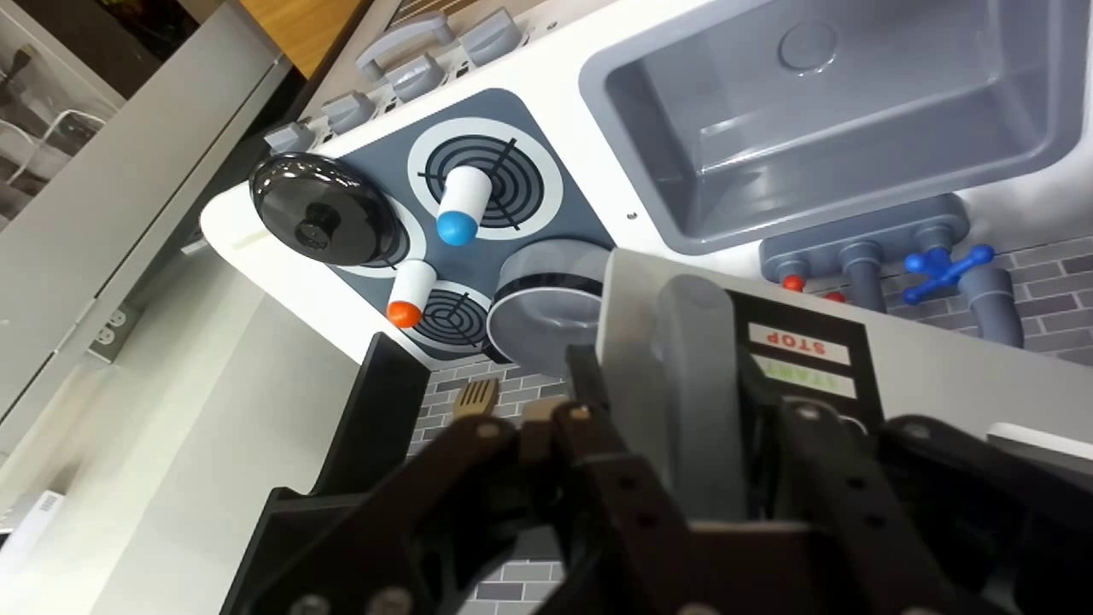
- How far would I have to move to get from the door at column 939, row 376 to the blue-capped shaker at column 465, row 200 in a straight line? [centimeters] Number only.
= 32.6
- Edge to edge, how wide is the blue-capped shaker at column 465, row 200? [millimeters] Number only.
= 33
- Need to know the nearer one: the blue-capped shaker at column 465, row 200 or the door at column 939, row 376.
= door
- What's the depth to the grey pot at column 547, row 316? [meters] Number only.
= 0.586
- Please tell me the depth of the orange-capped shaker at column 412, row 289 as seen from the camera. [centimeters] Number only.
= 54.4
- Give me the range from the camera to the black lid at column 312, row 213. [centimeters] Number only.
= 50.5
